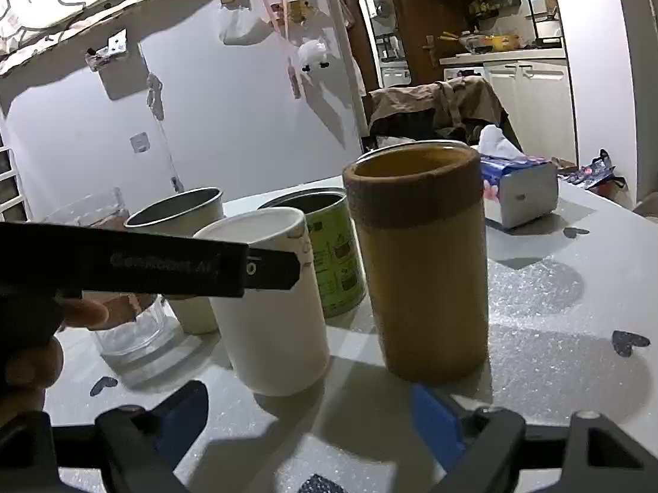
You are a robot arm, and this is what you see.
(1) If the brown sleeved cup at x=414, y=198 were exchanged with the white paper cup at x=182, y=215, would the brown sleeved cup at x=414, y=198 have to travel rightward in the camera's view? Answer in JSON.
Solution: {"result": "no"}
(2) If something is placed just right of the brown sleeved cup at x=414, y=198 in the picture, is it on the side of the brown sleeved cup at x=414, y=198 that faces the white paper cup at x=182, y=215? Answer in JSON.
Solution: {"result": "no"}
